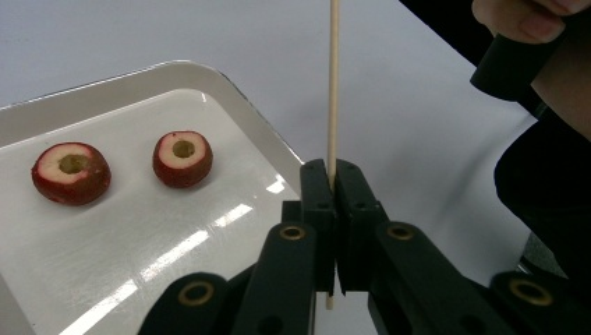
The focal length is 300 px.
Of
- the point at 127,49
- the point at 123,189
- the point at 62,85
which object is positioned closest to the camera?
the point at 123,189

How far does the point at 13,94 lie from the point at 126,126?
5.9 centimetres

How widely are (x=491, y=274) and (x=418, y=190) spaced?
7.7cm

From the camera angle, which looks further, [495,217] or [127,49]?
[495,217]

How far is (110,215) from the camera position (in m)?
0.148

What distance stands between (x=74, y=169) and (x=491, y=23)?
19.8 centimetres

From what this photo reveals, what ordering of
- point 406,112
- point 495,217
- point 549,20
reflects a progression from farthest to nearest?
point 406,112, point 495,217, point 549,20

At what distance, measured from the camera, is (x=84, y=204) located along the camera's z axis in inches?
5.61

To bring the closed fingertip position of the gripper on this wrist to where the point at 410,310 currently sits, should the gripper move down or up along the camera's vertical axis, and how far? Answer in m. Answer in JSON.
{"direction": "down", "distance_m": 0.018}

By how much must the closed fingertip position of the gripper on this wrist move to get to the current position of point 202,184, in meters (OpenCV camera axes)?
(-0.063, 0.002, 0.059)

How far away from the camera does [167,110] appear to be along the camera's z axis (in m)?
0.190

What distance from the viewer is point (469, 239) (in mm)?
227

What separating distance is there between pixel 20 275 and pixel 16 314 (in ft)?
0.051

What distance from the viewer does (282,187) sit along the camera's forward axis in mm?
191

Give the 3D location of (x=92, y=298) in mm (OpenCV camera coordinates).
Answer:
(-87, 56, 129)

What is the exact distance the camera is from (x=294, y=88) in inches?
9.72

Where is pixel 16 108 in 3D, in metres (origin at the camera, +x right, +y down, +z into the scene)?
(-0.133, -0.028, 0.143)

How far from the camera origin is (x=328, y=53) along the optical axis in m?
0.289

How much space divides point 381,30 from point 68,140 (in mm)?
326

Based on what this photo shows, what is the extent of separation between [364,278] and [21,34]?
24.1 cm

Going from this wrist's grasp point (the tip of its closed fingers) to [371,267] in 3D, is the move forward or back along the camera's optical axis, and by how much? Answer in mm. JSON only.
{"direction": "back", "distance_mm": 39}

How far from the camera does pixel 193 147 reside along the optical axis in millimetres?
163

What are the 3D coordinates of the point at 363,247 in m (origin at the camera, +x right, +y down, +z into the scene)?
(0.017, 0.020, 0.076)

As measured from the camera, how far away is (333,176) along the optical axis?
9.5 cm

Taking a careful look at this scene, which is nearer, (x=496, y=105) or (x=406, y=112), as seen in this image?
(x=406, y=112)

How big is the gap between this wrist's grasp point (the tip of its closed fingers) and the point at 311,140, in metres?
0.114

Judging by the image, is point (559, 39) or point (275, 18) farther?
point (275, 18)
